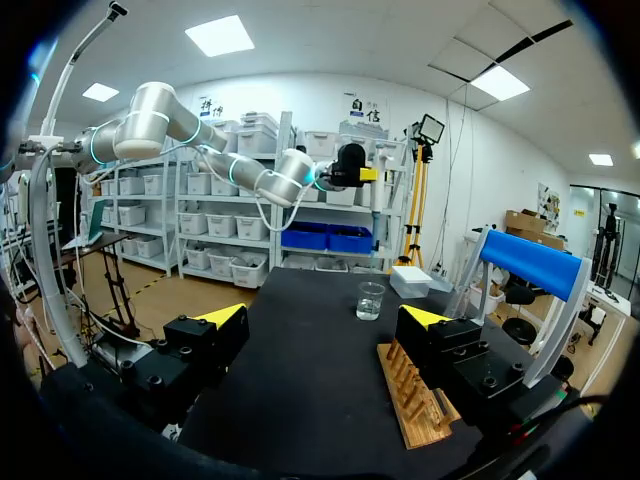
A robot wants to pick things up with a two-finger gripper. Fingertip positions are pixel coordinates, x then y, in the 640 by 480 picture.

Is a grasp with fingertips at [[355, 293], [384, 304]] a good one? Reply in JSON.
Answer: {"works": true}

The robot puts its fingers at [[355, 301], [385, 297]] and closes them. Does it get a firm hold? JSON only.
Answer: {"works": true}

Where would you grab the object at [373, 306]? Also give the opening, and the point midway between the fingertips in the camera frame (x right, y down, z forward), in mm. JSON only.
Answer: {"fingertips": [[353, 295], [386, 300]], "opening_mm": 85, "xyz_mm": [113, 161, 502]}

